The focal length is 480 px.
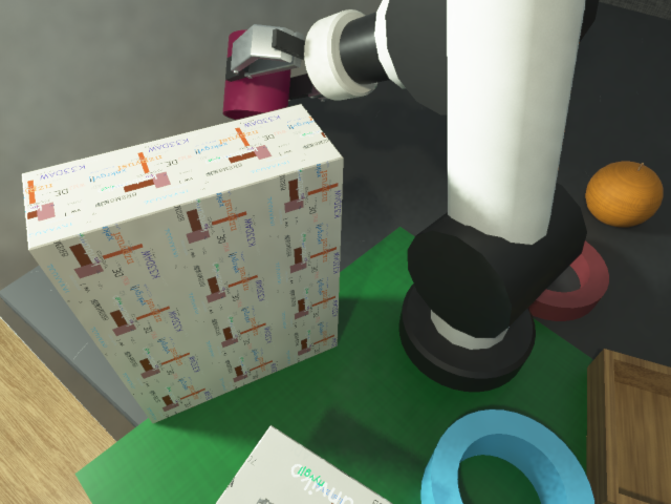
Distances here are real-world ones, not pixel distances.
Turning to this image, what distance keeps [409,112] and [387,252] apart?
291 mm

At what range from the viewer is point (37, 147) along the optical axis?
546 millimetres

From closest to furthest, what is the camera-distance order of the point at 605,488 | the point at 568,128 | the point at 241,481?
the point at 241,481, the point at 605,488, the point at 568,128

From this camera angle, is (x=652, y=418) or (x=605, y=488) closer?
(x=605, y=488)

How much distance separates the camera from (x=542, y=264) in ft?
1.110

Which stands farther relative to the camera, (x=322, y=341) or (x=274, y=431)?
(x=322, y=341)

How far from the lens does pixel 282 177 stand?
28.2 centimetres

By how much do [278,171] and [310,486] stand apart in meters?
0.173

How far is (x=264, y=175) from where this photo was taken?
0.280m

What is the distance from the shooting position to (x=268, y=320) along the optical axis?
15.00 inches

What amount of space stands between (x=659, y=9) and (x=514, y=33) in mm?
991

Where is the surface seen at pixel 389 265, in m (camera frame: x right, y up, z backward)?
(0.060, -0.015, -0.533)

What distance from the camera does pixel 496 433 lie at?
1.194 ft

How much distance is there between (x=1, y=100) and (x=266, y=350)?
1.257 ft

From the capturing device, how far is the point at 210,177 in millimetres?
278

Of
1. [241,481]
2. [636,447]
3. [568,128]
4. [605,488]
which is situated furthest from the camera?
[568,128]

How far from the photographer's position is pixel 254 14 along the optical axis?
71.5 centimetres

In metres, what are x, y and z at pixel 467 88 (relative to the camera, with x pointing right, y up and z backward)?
(0.076, 0.095, -0.277)

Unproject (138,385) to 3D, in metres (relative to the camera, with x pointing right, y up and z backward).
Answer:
(-0.150, -0.102, -0.364)

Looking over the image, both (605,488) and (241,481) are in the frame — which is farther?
(605,488)

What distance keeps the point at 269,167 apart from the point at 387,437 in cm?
25.7

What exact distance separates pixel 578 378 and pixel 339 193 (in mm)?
304

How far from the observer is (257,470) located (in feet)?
0.817
